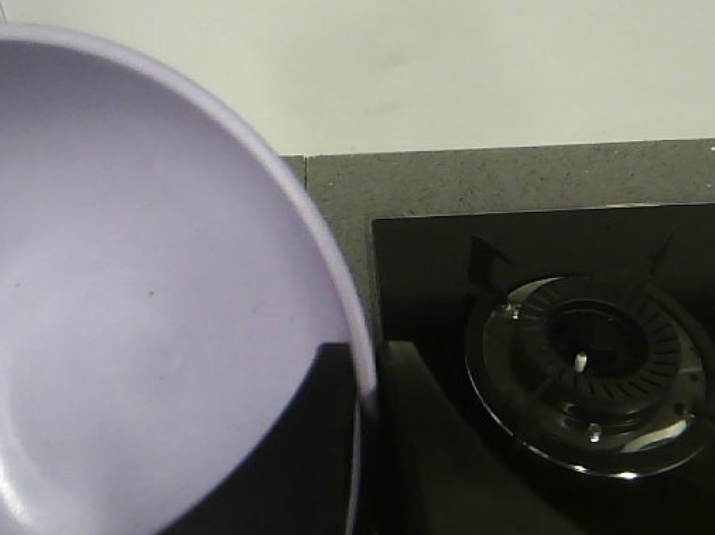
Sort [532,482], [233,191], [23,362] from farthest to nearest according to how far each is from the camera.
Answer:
[532,482], [23,362], [233,191]

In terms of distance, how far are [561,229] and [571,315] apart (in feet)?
0.374

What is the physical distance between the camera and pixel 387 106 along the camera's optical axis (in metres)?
0.648

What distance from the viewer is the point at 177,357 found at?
0.166 m

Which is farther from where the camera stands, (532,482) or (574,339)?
(574,339)

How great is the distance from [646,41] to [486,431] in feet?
1.248

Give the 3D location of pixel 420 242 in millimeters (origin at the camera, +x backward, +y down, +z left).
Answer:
(-592, -22, -54)

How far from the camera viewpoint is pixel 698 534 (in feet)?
1.369

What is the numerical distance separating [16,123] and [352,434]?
0.339 feet

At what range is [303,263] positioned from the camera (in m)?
0.148

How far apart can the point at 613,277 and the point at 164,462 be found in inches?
18.03

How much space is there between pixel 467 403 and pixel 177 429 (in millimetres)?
342

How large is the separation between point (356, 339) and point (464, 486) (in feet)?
0.140

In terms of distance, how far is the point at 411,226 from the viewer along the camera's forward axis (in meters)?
0.605

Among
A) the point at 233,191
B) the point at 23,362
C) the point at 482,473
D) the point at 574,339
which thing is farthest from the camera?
the point at 574,339

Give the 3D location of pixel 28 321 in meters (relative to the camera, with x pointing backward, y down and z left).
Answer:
(-0.172, 0.013, 0.079)

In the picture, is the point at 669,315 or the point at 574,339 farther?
the point at 669,315

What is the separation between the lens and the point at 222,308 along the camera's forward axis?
0.161m

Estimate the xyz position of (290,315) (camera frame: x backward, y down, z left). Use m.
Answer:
(-0.153, 0.010, 0.014)

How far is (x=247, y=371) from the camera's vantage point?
0.524 ft

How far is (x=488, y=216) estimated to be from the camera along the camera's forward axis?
61.1 cm

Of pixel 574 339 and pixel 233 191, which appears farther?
pixel 574 339

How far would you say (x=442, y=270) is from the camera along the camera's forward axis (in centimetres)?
56.8
